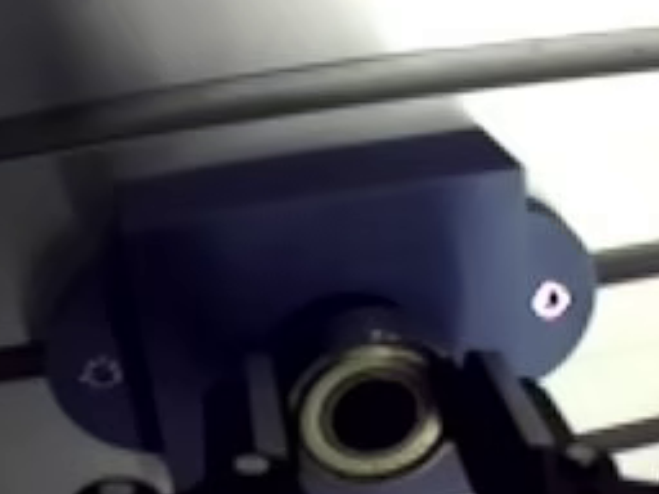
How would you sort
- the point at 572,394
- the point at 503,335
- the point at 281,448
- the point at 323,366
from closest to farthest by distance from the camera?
the point at 281,448, the point at 323,366, the point at 503,335, the point at 572,394

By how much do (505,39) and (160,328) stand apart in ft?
0.29

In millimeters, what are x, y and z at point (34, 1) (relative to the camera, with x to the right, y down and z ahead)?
(-54, -46, 175)

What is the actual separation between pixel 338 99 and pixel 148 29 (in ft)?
0.14

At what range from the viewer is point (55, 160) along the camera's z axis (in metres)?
0.19

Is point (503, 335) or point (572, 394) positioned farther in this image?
point (572, 394)

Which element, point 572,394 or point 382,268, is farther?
point 572,394

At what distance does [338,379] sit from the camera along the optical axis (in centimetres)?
17.5

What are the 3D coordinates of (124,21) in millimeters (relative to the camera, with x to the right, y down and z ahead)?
(-38, -43, 179)

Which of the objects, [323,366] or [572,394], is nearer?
[323,366]

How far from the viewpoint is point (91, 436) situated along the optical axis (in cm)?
20.4

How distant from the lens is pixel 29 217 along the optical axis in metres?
0.19

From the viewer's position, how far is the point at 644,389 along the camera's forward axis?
0.24 meters

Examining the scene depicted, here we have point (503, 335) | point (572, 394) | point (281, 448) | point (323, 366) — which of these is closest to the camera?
point (281, 448)

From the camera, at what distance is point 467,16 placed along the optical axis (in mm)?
190

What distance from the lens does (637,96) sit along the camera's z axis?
8.07 inches

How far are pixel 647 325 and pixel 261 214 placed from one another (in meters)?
0.11

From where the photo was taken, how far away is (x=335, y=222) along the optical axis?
0.584ft

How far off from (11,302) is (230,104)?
6.1 cm

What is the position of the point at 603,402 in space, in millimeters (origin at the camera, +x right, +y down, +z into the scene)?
(69, 38, 237)

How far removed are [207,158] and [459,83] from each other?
2.13 inches

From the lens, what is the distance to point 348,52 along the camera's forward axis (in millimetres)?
189

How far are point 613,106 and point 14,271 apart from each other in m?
0.13
